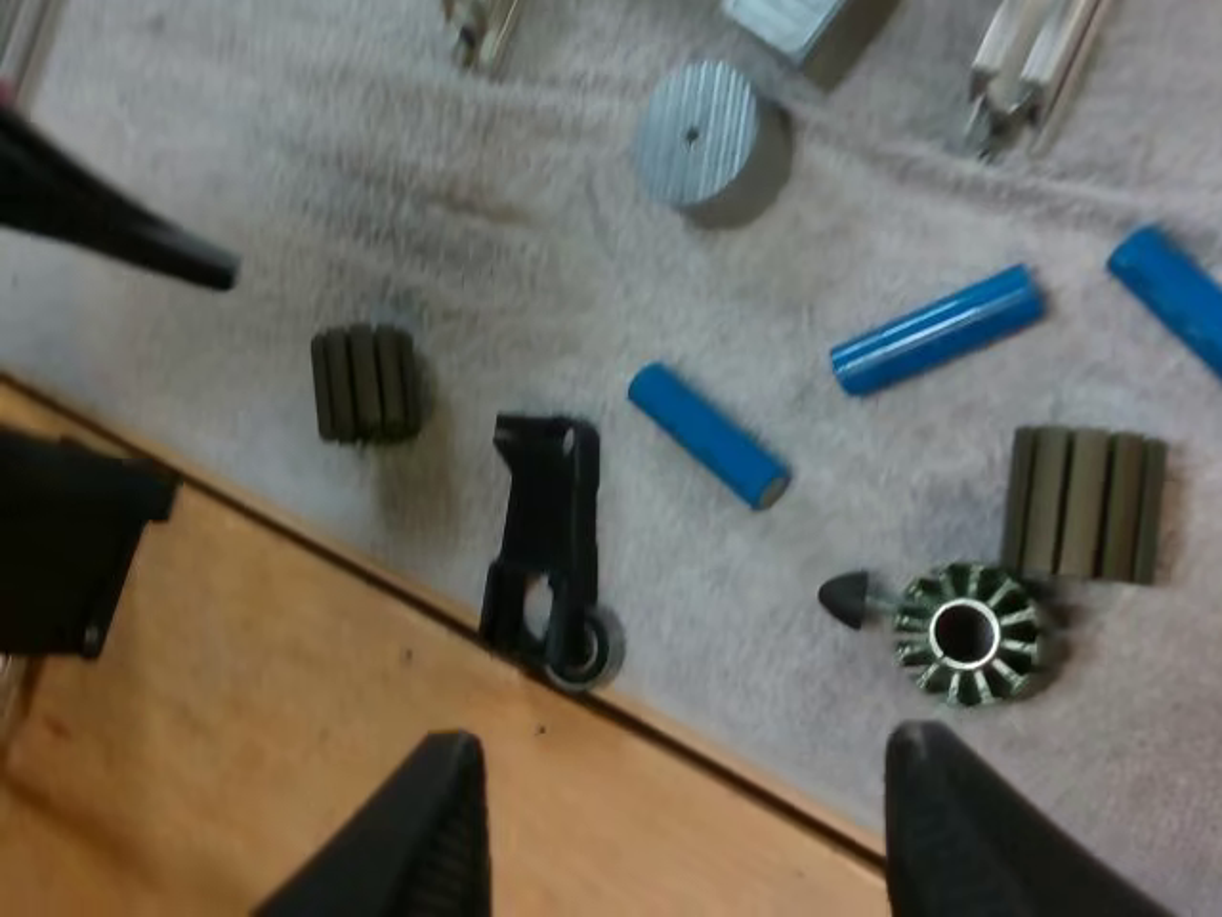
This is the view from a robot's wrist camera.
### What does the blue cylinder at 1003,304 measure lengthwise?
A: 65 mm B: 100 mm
A

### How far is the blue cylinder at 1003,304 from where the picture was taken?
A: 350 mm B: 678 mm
A

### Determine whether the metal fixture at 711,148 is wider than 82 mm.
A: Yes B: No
B

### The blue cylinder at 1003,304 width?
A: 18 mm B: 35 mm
A

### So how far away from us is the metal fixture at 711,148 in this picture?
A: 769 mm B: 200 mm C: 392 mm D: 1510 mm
C

